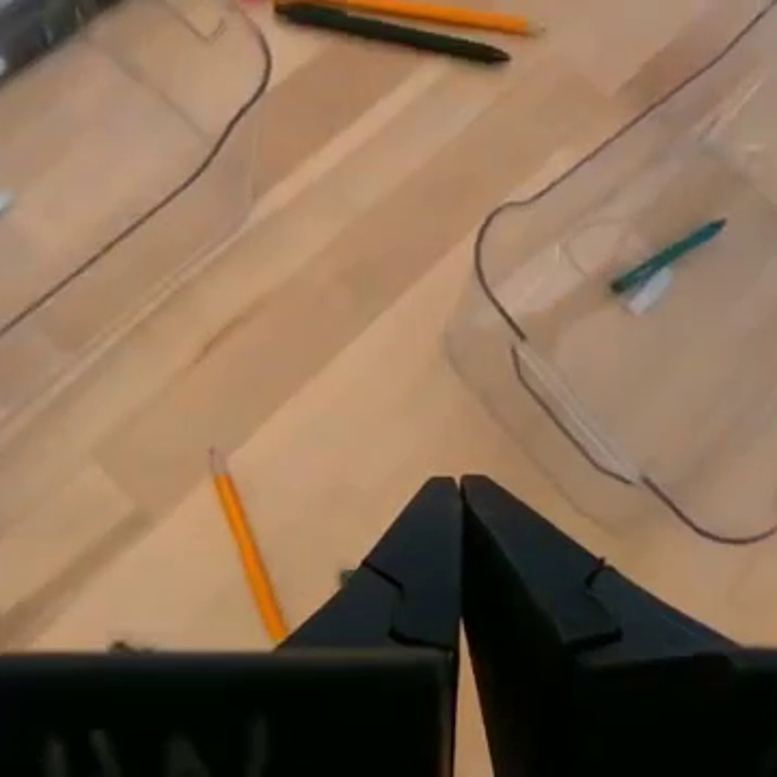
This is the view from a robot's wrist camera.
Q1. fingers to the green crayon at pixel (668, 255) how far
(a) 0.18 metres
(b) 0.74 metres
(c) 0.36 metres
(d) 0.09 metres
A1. c

